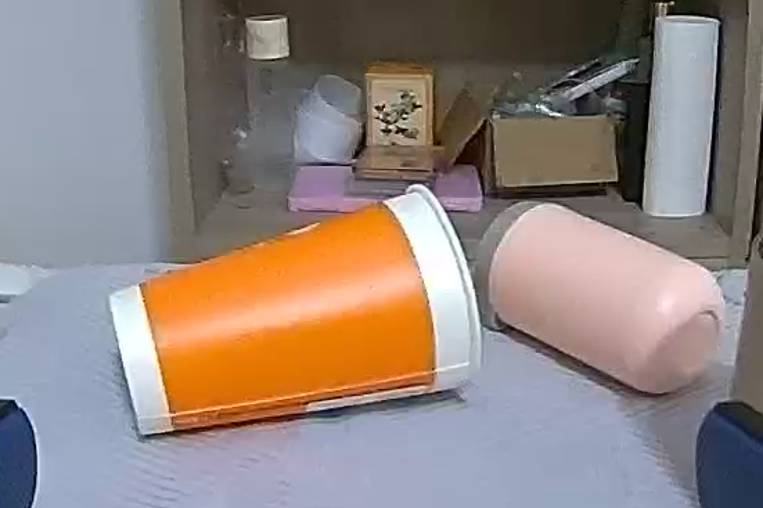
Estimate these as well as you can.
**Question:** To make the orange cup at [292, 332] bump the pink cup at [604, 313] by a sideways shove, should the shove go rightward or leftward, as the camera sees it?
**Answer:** Rightward.

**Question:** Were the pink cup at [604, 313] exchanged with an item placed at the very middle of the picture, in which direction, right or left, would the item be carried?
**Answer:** Right.

